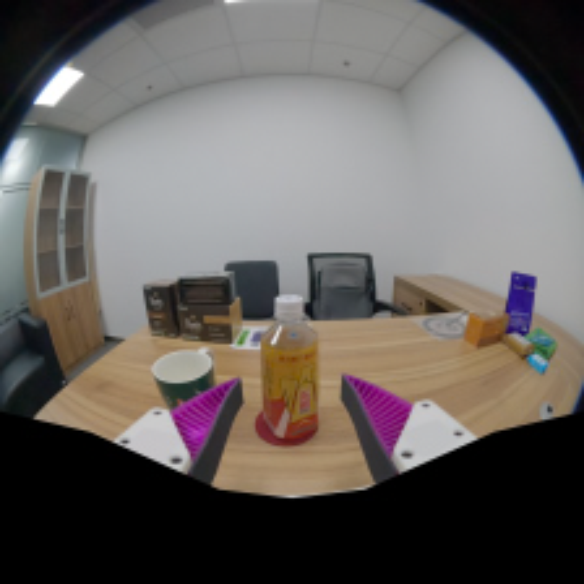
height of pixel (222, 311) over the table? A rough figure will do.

Roughly 8 centimetres.

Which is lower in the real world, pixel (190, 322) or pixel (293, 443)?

Pixel (293, 443).

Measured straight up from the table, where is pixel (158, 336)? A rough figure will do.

Roughly 0 centimetres.

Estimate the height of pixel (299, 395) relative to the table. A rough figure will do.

Roughly 9 centimetres.

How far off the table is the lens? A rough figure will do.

Roughly 25 centimetres.

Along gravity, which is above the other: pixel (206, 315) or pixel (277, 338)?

Pixel (277, 338).

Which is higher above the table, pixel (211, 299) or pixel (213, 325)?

Pixel (211, 299).

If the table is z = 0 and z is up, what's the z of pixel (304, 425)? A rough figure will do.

Roughly 4 centimetres.

